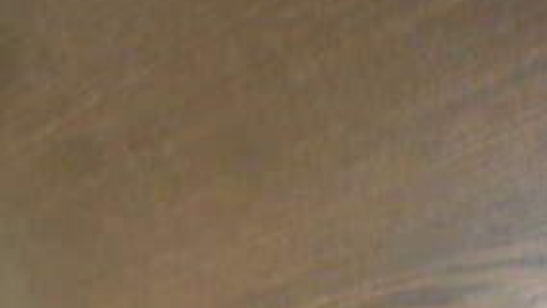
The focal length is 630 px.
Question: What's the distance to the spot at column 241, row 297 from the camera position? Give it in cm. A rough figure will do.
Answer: The spot at column 241, row 297 sits about 35 cm away.

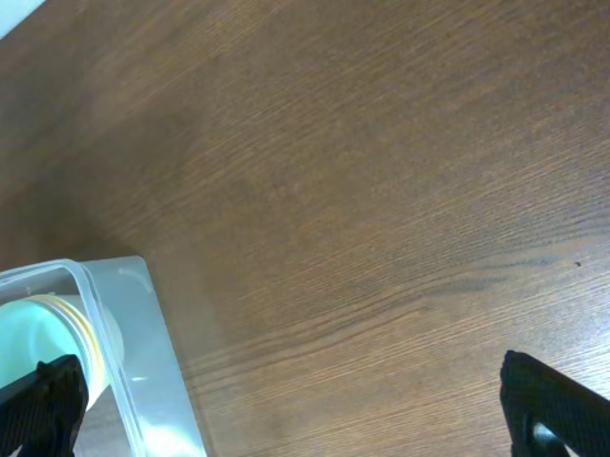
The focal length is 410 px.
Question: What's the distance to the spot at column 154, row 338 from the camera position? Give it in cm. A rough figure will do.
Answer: The spot at column 154, row 338 sits about 37 cm away.

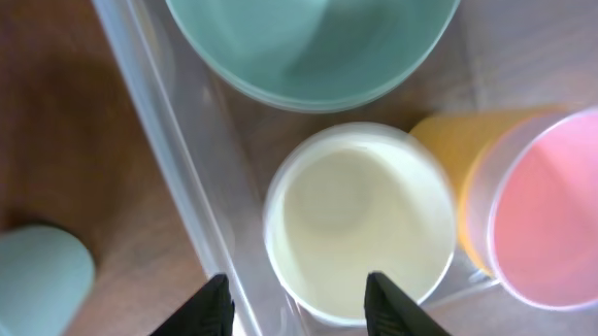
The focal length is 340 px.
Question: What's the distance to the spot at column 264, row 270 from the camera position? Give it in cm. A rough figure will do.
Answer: The spot at column 264, row 270 sits about 23 cm away.

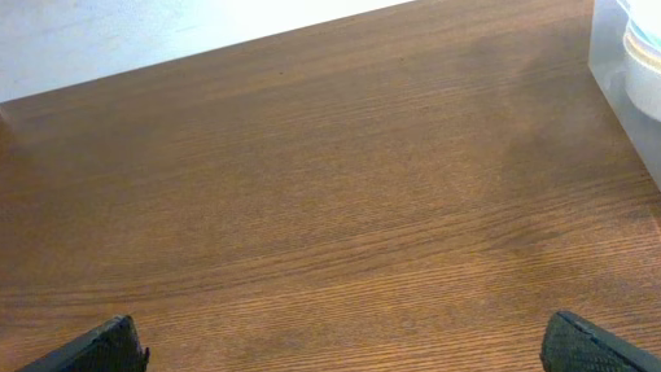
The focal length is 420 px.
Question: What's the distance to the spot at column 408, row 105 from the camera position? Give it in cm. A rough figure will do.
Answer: The spot at column 408, row 105 sits about 40 cm away.

